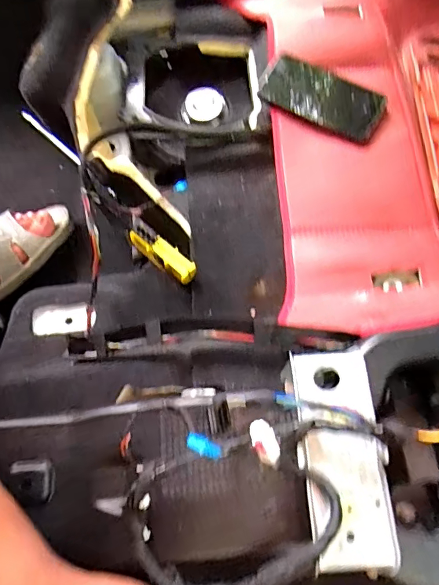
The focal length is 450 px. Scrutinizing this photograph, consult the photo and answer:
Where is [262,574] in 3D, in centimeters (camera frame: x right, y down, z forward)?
(2.8, 18.2, 28.8)

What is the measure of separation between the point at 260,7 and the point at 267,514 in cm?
70.4

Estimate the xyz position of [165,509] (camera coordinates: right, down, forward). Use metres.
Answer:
(-0.038, 0.155, 0.317)

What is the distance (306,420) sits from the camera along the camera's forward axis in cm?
30.2

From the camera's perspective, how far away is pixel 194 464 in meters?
0.327

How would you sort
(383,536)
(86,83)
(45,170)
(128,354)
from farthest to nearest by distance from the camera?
(45,170)
(86,83)
(128,354)
(383,536)

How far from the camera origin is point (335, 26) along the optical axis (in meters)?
0.641

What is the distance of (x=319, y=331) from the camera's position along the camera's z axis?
0.419 m

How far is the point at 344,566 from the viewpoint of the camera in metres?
0.288

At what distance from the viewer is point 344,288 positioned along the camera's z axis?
48.6 cm

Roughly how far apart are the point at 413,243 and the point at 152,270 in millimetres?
323

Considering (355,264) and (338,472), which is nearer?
(338,472)

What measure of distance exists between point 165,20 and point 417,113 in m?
0.419

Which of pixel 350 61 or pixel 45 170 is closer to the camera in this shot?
pixel 350 61

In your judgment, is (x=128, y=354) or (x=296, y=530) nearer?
(x=296, y=530)

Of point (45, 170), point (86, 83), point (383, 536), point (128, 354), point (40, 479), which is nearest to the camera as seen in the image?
point (383, 536)

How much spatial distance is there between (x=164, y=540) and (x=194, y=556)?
0.076ft

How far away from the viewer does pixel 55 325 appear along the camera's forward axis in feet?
1.676

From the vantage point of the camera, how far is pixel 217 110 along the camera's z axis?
2.255 feet

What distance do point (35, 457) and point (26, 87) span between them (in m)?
0.535

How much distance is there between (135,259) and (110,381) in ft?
0.659

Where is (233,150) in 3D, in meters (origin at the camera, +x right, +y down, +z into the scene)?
(0.020, -0.198, 0.622)

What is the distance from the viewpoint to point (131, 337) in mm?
449
